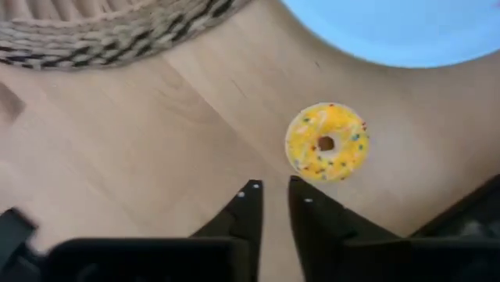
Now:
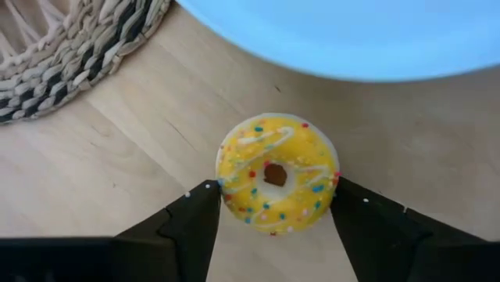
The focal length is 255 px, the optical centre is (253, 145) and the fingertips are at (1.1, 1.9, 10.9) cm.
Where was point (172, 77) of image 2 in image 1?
[241, 47]
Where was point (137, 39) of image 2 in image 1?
[222, 16]
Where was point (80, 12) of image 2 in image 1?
out of view
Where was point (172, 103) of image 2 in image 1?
[238, 67]
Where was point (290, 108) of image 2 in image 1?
[322, 79]
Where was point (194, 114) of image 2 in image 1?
[255, 77]
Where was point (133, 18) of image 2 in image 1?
[223, 0]
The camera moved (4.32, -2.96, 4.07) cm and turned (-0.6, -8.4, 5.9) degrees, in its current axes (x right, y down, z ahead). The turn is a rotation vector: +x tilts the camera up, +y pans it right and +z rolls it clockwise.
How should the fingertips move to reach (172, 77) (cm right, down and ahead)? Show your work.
Match in image 1: (241, 47)
Lens distortion: small
Without the rotation = (241, 47) rotated by (0.6, 8.4, -5.9) degrees = (268, 44)
Shift in x = 268 - 172 = 96 px
Pixels from centre = 268 - 253 = 15 px
Depth = (focal length * move right - pixels from centre * move ahead) / shift = (255 * 4.32 - 15 * 4.07) / 96 = (1101.6 - 61.05) / 96 = 1040.55 / 96 = 10.8 cm
Right of the camera = (x - centre x) * depth / focal length = (172 - 253) * 10.8 / 255 = -3.4 cm
Down from the camera = (y - centre y) * depth / focal length = (77 - 145) * 10.8 / 255 = -2.9 cm
From the fingertips = (right, down, depth) - fingertips = (-3.4, -2.9, 10.8) - (1.1, 1.9, 10.9) = (-4.5, -4.8, -0.1) cm
Between the fingers? no
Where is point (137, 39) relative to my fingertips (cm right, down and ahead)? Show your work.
Match in image 1: (222, 16)
Lens distortion: small
Without the rotation = (222, 16) rotated by (0.6, 8.4, -5.9) degrees = (246, 16)
Shift in x = 246 - 137 = 109 px
Pixels from centre = 246 - 253 = -7 px
Depth = (focal length * move right - pixels from centre * move ahead) / shift = (255 * 4.32 - (-7) * 4.07) / 109 = (1101.6 - (-28.49)) / 109 = 1130.09 / 109 = 10.4 cm
Right of the camera = (x - centre x) * depth / focal length = (137 - 253) * 10.4 / 255 = -4.7 cm
Down from the camera = (y - centre y) * depth / focal length = (39 - 145) * 10.4 / 255 = -4.3 cm
From the fingertips = (right, down, depth) - fingertips = (-4.7, -4.3, 10.4) - (1.1, 1.9, 10.9) = (-5.8, -6.2, -0.5) cm
Between the fingers? no
